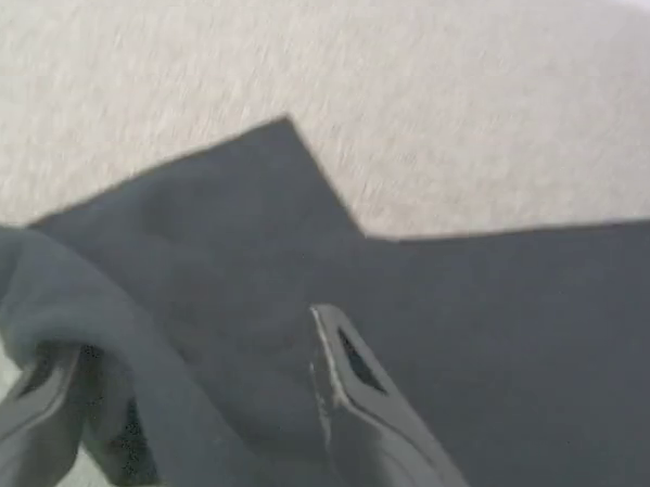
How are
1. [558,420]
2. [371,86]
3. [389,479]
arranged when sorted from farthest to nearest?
[371,86], [558,420], [389,479]

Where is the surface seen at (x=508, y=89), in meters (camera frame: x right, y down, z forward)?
(0.080, -0.068, 0.257)

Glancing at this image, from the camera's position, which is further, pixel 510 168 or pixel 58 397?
pixel 510 168

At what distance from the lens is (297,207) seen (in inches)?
7.37

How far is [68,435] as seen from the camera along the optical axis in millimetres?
80

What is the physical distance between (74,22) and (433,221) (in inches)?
7.06

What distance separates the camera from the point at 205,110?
209 millimetres

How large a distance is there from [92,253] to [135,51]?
0.111 m

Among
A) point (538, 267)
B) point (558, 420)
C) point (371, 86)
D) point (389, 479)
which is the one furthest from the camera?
point (371, 86)

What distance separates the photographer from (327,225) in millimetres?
185

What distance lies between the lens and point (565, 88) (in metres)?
0.269

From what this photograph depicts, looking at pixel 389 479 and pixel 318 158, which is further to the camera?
pixel 318 158

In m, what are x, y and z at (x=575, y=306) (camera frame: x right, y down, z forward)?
(0.078, 0.020, 0.188)

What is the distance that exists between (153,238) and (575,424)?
0.438 ft

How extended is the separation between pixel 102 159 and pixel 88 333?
0.113 m

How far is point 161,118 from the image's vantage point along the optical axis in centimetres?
20.3

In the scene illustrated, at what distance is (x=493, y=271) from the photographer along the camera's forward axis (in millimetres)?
189

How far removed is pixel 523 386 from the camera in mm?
167

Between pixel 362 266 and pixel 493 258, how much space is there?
0.149 feet

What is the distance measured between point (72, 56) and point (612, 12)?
31.2cm

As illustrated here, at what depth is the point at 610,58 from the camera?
302mm

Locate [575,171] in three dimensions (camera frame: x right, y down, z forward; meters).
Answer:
(0.097, -0.028, 0.233)
